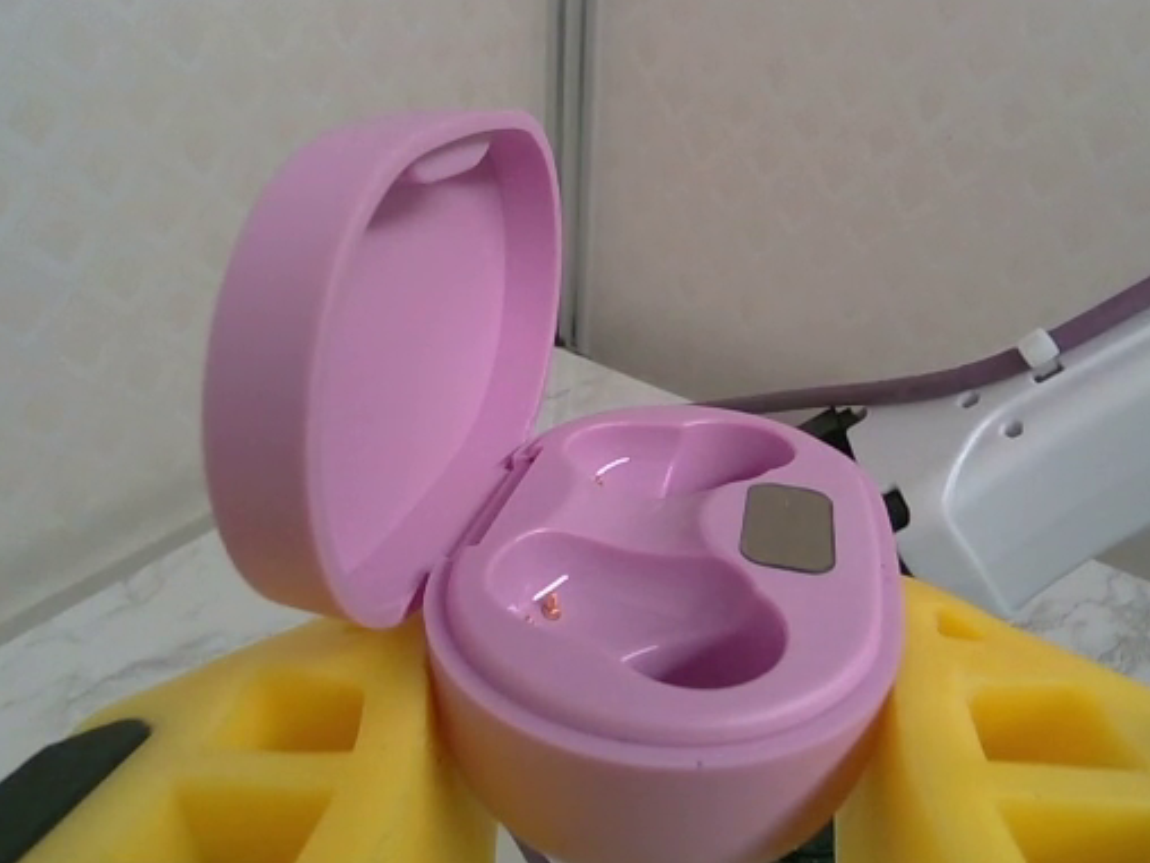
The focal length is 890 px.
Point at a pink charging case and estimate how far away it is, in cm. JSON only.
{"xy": [662, 614], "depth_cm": 7.6}
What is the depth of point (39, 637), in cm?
54.0
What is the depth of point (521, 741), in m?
0.060
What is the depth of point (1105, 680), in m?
0.068
